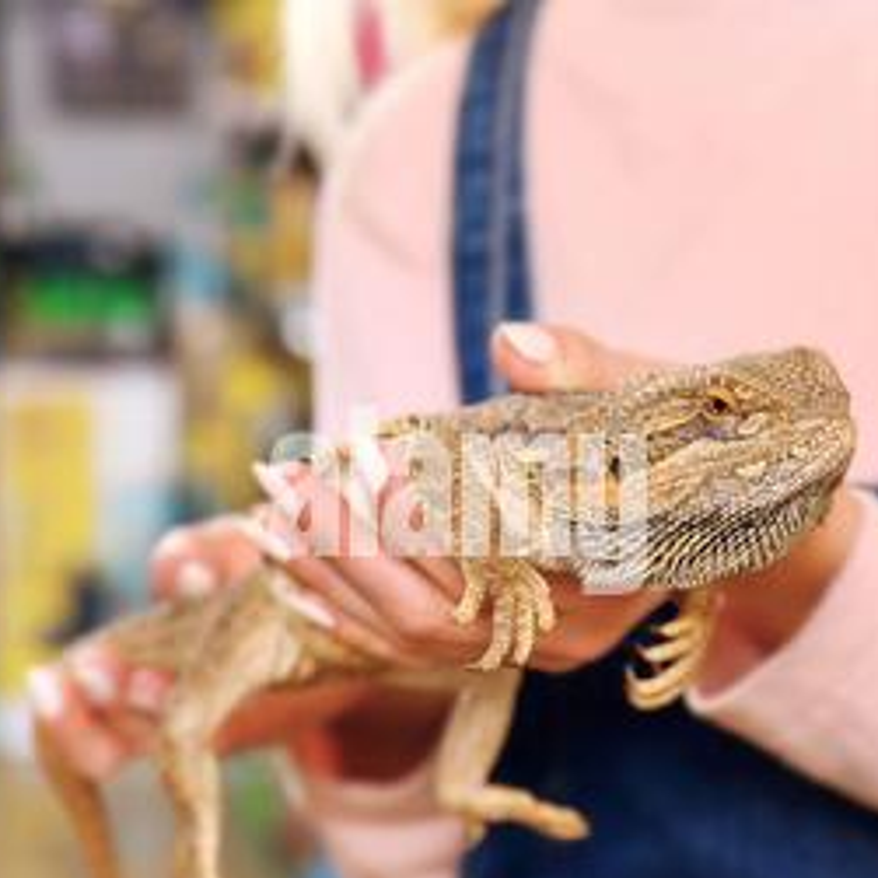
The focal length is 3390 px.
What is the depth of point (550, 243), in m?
1.272
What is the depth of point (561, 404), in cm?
106.4
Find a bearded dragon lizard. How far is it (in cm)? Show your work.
Location: (501, 529)
Opposite edges: (82, 837), (837, 376)
Span in the image = sqrt((837 - 82)**2 + (837 - 376)**2) = 885 px
True span ~ 27.0 cm
Distance from the camera = focal length * true span / span in the image = 3390 * 27.0 / 885 = 103.4 cm
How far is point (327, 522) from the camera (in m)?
1.083
